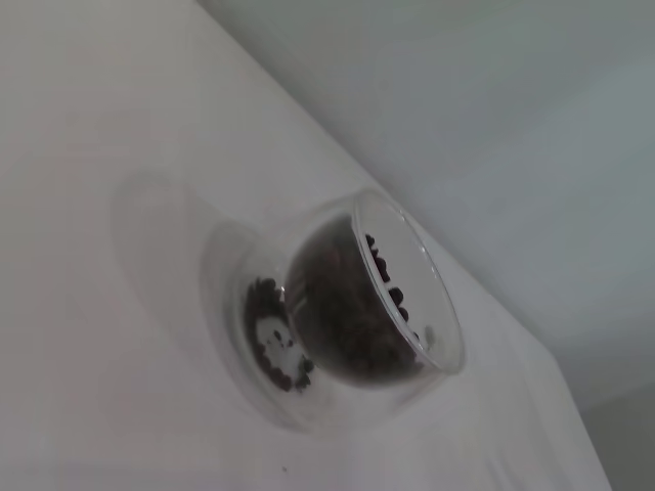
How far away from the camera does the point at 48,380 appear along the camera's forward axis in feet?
0.606

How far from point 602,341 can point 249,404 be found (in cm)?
83.5

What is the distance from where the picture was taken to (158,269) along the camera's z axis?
250 millimetres

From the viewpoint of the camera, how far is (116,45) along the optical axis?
30.6 cm

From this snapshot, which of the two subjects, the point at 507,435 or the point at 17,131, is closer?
the point at 17,131

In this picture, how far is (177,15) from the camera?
0.382 metres

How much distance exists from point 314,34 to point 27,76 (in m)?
0.268

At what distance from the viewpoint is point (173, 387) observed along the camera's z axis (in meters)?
0.226

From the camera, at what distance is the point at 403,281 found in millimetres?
304

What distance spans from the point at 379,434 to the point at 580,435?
23.96 inches

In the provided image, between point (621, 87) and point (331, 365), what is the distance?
43.9 cm

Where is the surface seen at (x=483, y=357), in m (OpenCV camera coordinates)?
(0.159, 0.107, 0.613)

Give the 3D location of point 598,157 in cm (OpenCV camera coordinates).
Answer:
(27.6, -9.1, 62.7)

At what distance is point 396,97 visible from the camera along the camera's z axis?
527mm

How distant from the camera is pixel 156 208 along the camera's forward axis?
269 mm

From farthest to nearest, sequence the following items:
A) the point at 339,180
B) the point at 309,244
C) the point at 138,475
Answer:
the point at 339,180
the point at 309,244
the point at 138,475

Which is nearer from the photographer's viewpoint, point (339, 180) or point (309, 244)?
point (309, 244)
